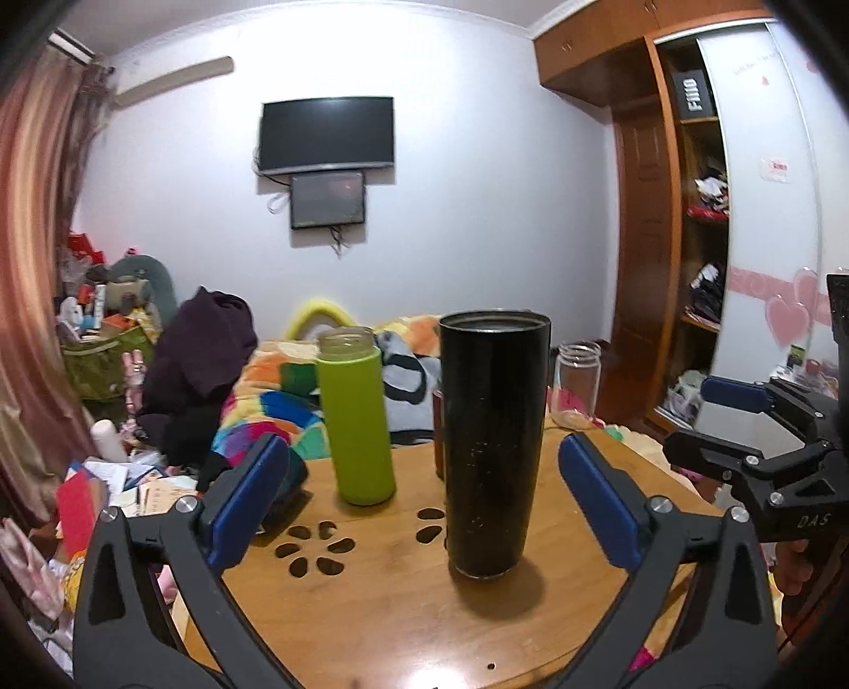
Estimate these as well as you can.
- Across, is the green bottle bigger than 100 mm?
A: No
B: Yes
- A: No
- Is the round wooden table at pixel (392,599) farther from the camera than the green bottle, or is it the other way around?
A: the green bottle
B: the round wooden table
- A: the green bottle
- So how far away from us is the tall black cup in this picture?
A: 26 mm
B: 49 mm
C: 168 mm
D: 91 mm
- C: 168 mm
